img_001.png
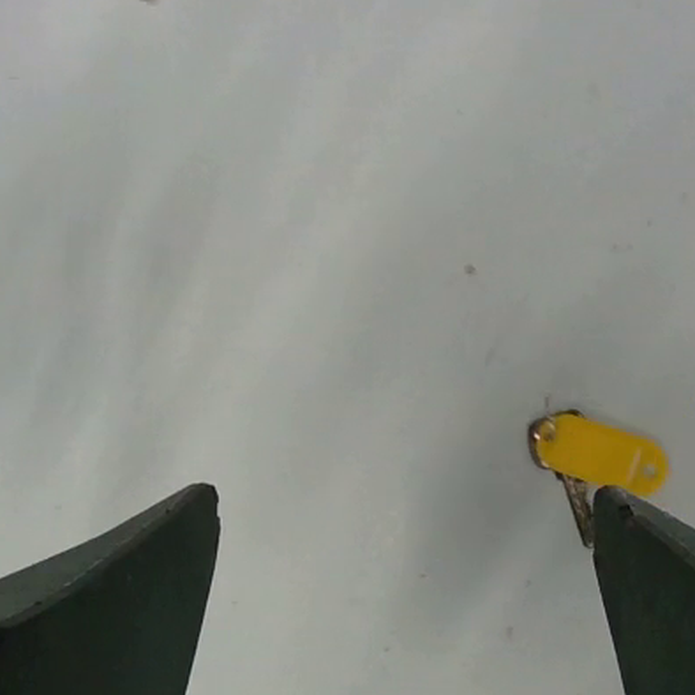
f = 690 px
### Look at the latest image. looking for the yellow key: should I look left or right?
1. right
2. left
1

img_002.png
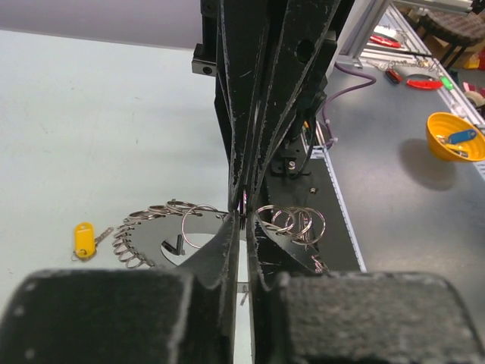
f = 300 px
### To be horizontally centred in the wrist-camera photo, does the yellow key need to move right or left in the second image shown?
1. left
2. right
2

